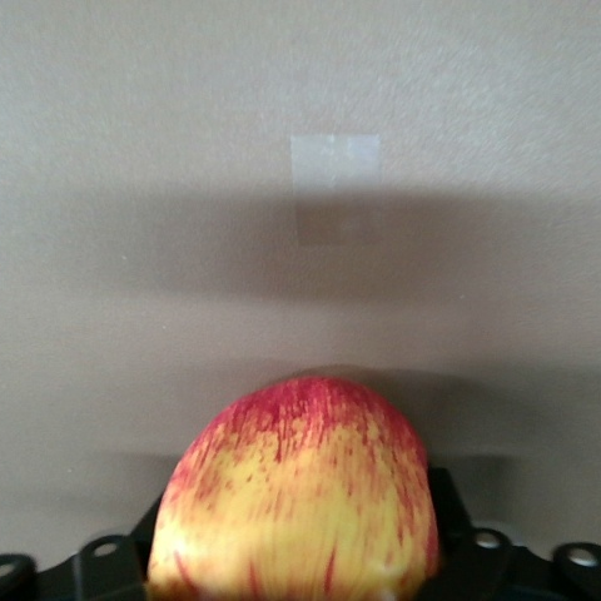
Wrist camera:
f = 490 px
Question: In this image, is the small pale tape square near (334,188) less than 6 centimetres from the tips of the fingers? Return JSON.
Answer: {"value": false}

